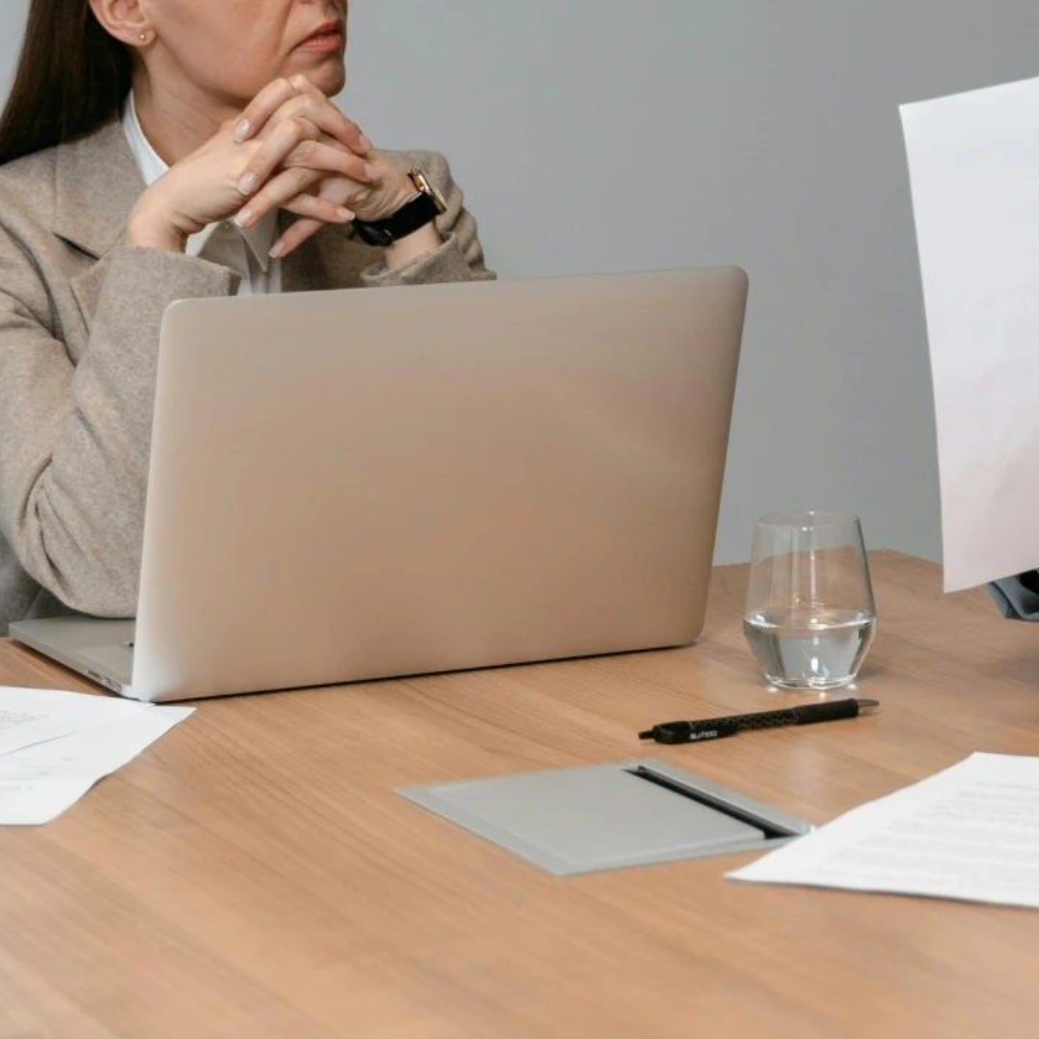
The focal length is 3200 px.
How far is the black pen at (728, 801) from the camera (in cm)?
163.5
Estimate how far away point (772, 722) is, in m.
1.801
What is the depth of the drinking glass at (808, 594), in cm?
190.4
